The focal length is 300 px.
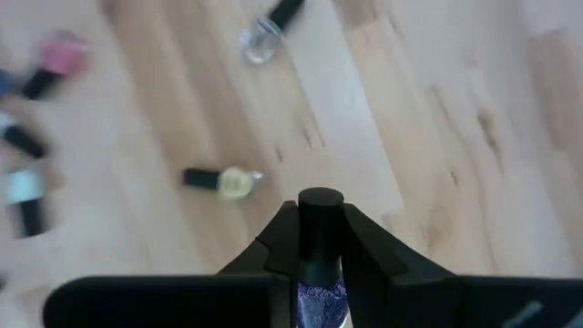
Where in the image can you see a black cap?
(287, 9)

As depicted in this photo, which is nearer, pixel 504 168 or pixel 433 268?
pixel 433 268

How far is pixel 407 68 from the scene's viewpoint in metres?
0.240

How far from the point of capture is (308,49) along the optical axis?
0.793 feet

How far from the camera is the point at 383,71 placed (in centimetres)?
24.1

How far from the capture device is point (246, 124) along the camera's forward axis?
247 millimetres

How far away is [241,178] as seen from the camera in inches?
9.40

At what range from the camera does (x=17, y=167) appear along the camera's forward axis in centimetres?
25.4

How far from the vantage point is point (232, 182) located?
23.9 centimetres

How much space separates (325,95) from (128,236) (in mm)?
210

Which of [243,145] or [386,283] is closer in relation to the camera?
[386,283]

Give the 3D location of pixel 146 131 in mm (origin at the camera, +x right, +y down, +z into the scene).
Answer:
(-124, -28, 249)

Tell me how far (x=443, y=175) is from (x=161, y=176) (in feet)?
0.782

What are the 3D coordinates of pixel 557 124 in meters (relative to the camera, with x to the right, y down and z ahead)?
(0.217, -0.033, 0.239)

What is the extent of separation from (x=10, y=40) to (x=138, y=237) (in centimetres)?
19.7

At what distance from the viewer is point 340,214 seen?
9.5 centimetres

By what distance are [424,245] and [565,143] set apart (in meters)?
0.141
